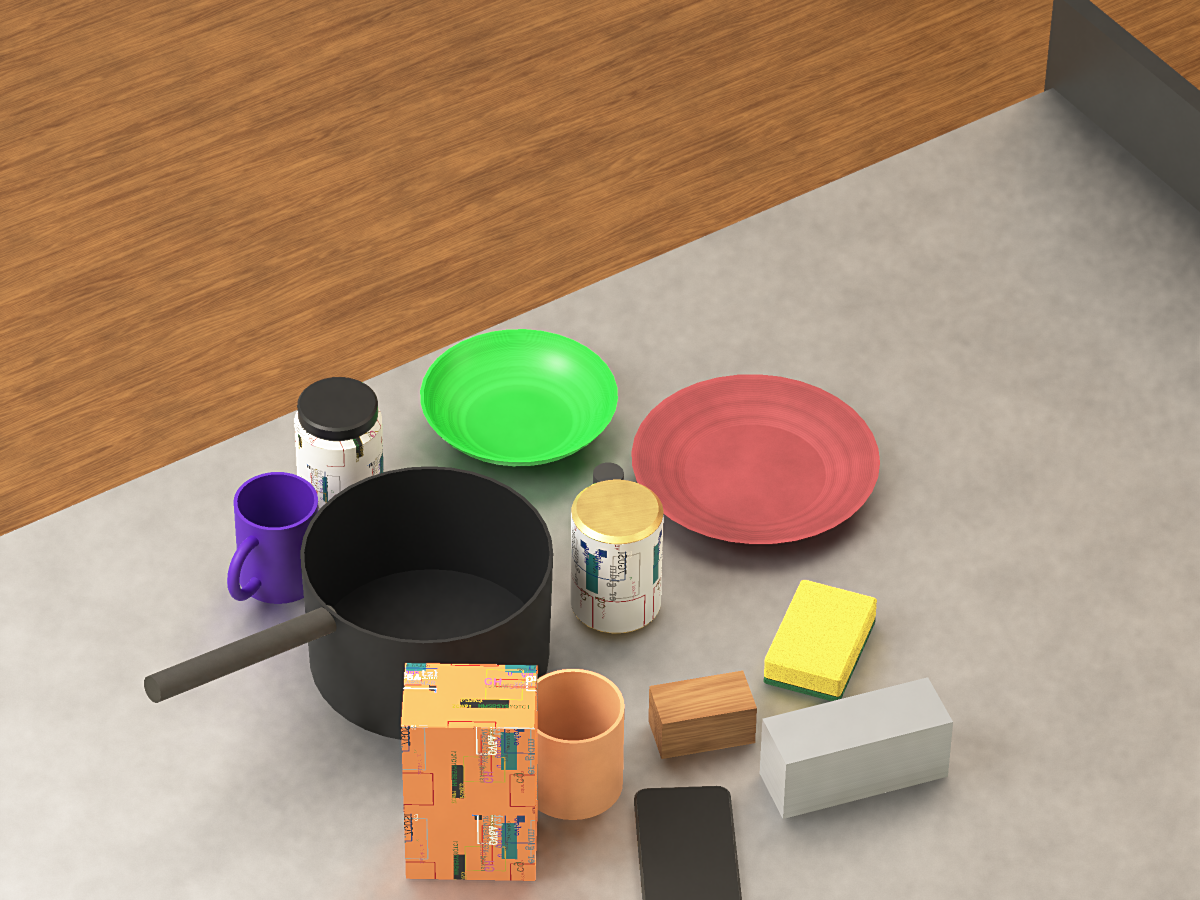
Query: Less than 2 m from the camera: is that where the plate at <756, 458> is? (Y/N)
Result: N
Query: If I'm looking through this camera, how far away is the box at <470, 771>, in m? Tell me briefly.
Result: 3.21 m.
Query: From the camera, how far is pixel <479, 521>, in m? Tell me briefly.
Result: 3.49 m, roughly.
Query: Calculate the distance from pixel <811, 642> to the box at <470, 771>. In m, please. Tell me briefly.
Result: ~0.37 m
